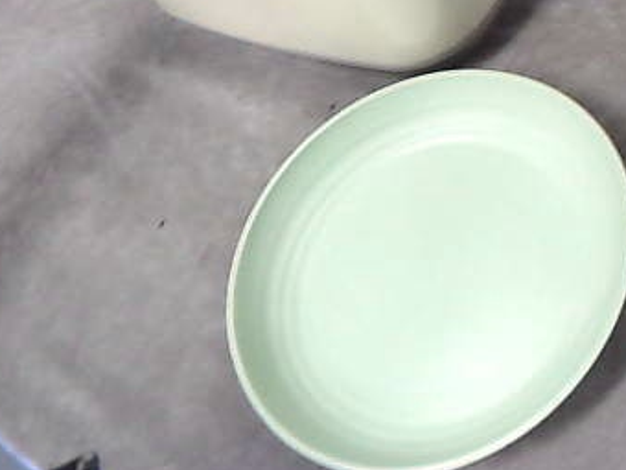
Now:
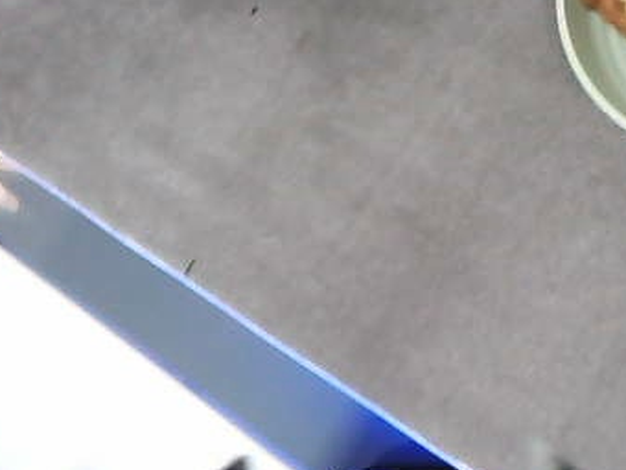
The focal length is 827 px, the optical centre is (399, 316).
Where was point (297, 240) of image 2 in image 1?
[193, 469]
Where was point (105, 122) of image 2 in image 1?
[17, 338]
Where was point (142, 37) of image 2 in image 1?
[56, 250]
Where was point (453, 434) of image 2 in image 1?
out of view
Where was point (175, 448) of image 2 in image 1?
out of view
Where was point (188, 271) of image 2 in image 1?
out of view
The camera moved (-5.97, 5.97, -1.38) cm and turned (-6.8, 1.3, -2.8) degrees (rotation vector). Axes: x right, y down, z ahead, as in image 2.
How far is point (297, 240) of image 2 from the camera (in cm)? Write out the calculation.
Match in image 1: (193, 469)
Lens distortion: small
Without the rotation = (193, 469) rotated by (6.8, -1.3, 2.8) degrees = (171, 359)
Disparity in x = 171 - 297 = -126 px
Pixels from centre = 171 - 399 = -228 px
Depth = (focal length * move right - pixels from centre * move ahead) / disparity = (827 * (-5.97) - (-228) * (-1.38)) / (-126) = (-4937.19 - 314.64) / (-126) = -5251.83 / (-126) = 41.7 cm
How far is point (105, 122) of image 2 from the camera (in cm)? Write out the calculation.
Match in image 1: (17, 338)
Lens distortion: small
Without the rotation = (17, 338) rotated by (6.8, -1.3, 2.8) degrees = (-6, 220)
Disparity in x = -6 - 105 = -111 px
Pixels from centre = -6 - 399 = -405 px
Depth = (focal length * move right - pixels from centre * move ahead) / disparity = (827 * (-5.97) - (-405) * (-1.38)) / (-111) = (-4937.19 - 558.9) / (-111) = -5496.09 / (-111) = 49.5 cm
